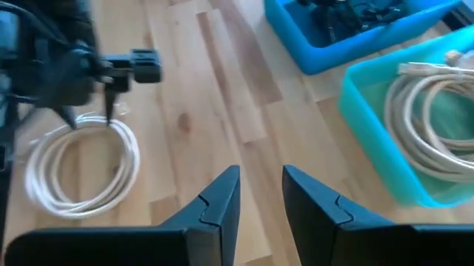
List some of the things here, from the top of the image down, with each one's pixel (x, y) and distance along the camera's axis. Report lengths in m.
- blue plastic bin: [292, 23], 0.346 m
- turquoise plastic bin: [366, 84], 0.354 m
- coiled white cable: [432, 154], 0.275 m
- coiled white cable: [42, 187], 0.313 m

